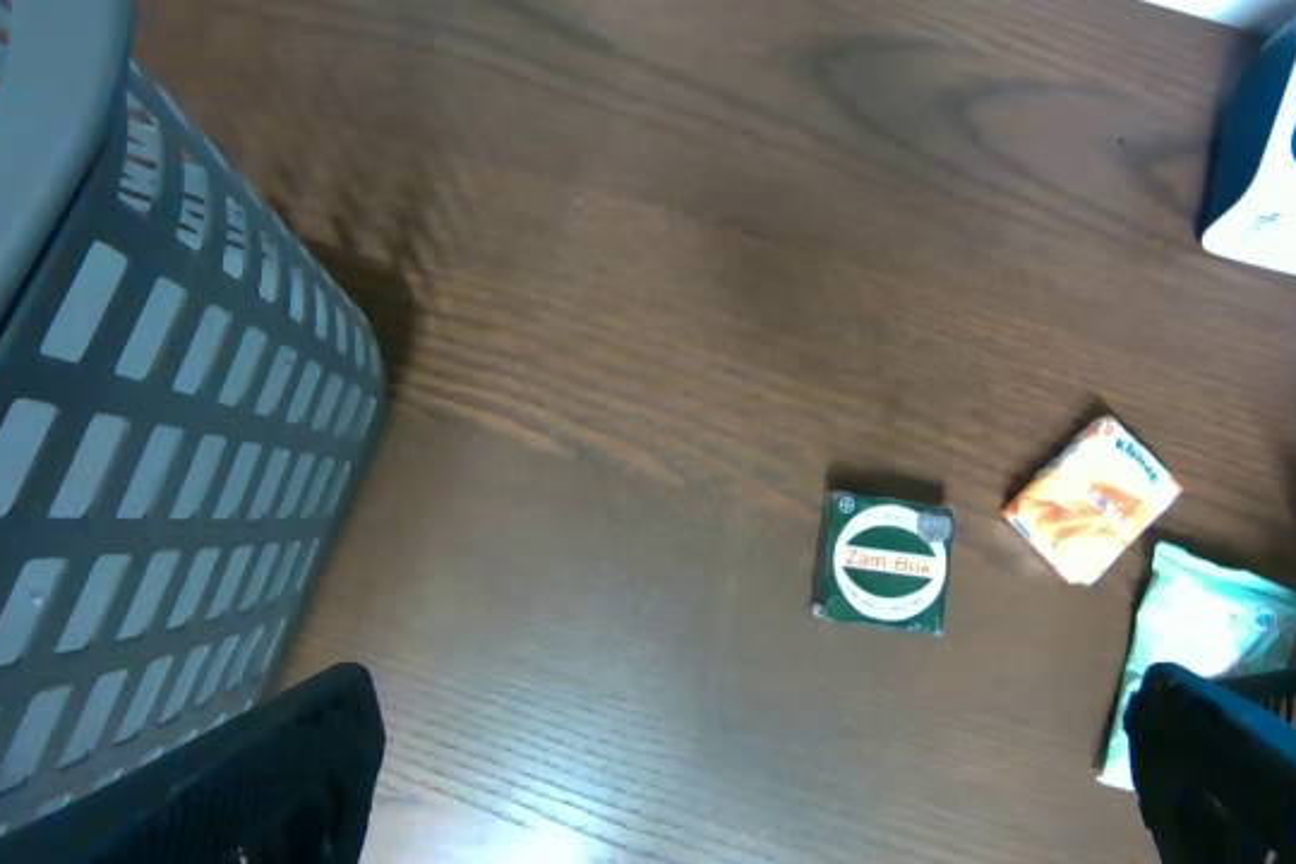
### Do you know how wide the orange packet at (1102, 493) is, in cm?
Somewhere near 7.5 centimetres.

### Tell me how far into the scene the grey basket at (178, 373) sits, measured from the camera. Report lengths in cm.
The camera is 20.6 centimetres from the grey basket at (178, 373).

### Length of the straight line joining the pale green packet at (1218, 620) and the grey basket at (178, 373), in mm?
Estimated: 467 millimetres.

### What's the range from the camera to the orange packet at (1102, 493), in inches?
Depth: 15.5 inches.

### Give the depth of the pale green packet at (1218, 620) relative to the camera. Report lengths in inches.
16.2 inches from the camera.

